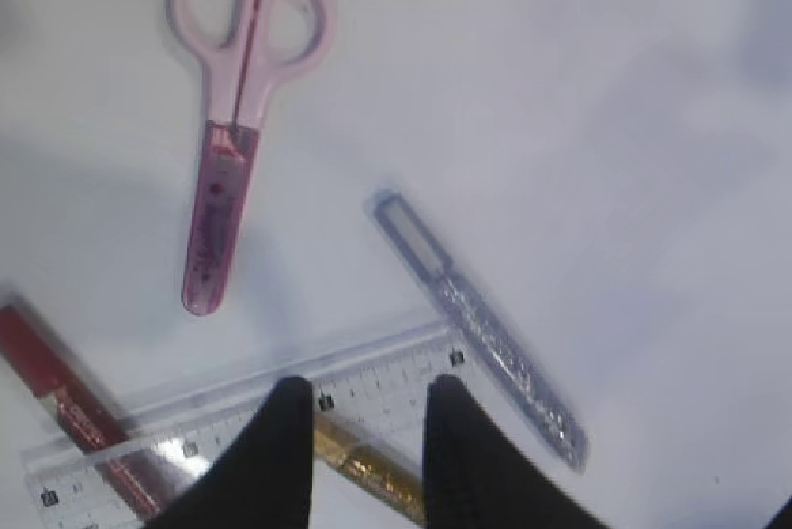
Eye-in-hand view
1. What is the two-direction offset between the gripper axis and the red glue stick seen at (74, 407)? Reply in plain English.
It's 10.1 centimetres to the left and 6.3 centimetres down.
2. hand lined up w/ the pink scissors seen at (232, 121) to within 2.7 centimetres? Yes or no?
No.
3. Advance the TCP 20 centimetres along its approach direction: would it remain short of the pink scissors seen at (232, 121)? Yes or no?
No.
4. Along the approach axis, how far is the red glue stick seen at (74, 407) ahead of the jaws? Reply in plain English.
About 9.6 centimetres.
